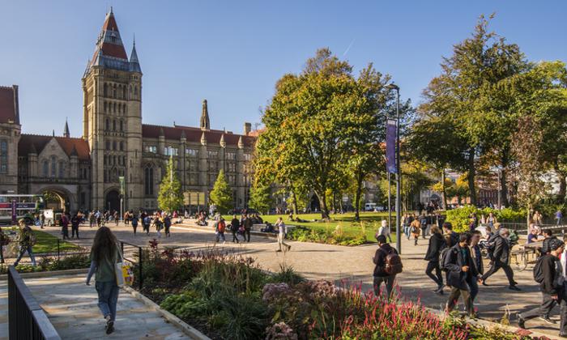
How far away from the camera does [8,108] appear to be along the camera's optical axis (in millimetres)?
76312

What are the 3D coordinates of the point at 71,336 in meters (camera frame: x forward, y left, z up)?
(7.75, 3.73, -2.93)

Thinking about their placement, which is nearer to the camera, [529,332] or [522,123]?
[529,332]

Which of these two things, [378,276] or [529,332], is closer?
[529,332]

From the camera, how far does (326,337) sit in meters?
6.21

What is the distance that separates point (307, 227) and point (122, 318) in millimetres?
21208

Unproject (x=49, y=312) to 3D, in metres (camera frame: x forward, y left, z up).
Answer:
(9.38, 5.00, -3.05)

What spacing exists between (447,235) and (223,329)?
273 inches

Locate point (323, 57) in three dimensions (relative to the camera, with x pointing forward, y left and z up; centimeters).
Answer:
(4638, -423, 1182)

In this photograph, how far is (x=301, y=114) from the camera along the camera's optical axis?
35.3 m

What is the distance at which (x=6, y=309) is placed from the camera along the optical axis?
31.9ft

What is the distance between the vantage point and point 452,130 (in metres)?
38.8

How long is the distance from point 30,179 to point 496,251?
270 ft

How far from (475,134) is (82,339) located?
114 ft

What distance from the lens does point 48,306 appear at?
992 cm

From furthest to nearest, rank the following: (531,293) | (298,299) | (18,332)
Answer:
(531,293) → (298,299) → (18,332)

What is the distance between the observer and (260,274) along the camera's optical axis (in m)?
11.1

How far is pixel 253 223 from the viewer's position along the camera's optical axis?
37781mm

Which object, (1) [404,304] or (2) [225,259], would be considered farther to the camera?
(2) [225,259]

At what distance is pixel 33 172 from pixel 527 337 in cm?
8686

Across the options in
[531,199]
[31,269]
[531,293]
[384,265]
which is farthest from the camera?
[531,199]

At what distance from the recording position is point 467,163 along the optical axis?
140 ft

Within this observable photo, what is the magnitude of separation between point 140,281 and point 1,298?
3262 mm
